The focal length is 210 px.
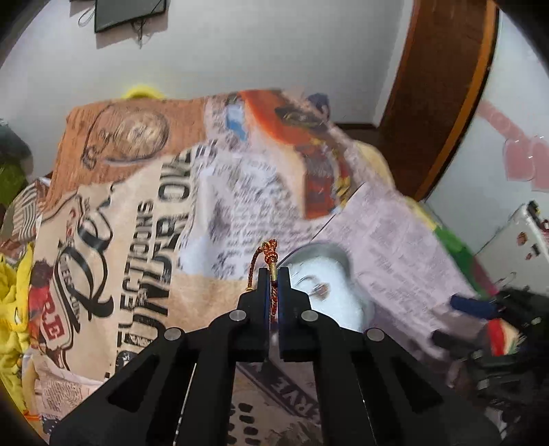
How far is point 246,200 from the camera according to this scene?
252mm

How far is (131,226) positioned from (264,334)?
8.53 inches

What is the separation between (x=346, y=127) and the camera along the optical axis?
1.79 metres

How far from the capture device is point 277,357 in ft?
0.50

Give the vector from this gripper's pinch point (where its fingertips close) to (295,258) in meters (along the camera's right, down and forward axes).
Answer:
(0.020, 0.001, 0.067)

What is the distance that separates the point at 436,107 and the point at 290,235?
1.84m

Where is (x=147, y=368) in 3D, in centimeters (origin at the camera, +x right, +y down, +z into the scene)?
(-4.3, 5.0, 4.8)

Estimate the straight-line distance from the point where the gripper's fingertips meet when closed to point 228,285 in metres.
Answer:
0.08

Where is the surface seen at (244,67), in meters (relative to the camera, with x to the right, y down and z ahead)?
(-0.188, -0.943, 1.034)

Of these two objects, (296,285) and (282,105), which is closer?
(296,285)

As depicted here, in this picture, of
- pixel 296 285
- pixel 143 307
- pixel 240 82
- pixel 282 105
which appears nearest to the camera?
pixel 143 307

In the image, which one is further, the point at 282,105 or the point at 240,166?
the point at 282,105

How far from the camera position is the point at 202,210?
0.21m

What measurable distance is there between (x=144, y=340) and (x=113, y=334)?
0.05m

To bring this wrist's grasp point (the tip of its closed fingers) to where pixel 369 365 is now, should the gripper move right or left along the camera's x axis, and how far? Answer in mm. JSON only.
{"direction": "right", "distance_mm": 32}

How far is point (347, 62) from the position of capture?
123.5 centimetres

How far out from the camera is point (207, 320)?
0.16 m

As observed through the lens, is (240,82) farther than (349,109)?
No

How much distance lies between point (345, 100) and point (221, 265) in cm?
184.7

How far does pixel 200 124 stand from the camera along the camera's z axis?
1.576 ft

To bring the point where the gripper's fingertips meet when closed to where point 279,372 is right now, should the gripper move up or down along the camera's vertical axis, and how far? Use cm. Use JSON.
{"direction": "down", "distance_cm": 9.0}

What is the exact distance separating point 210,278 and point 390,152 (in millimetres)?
2023

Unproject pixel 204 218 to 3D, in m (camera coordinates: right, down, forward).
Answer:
(-0.073, -0.003, 0.208)

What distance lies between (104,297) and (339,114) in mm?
1949

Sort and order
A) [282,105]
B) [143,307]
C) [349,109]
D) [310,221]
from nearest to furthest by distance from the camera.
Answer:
[143,307] → [310,221] → [282,105] → [349,109]

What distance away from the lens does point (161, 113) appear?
16.92 inches

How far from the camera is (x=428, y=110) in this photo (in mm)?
1240
